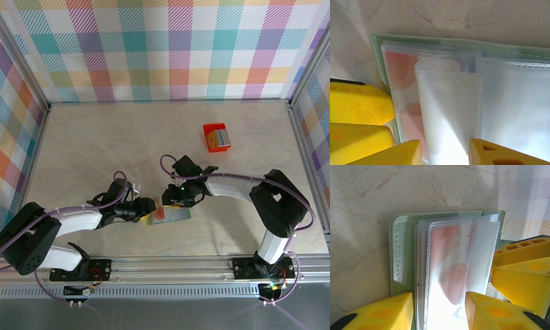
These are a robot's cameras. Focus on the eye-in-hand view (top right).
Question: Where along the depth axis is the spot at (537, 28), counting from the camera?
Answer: I'd say 0.077 m.

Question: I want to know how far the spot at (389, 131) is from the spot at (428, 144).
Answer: The distance is about 0.024 m.

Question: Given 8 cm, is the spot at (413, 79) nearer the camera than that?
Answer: No

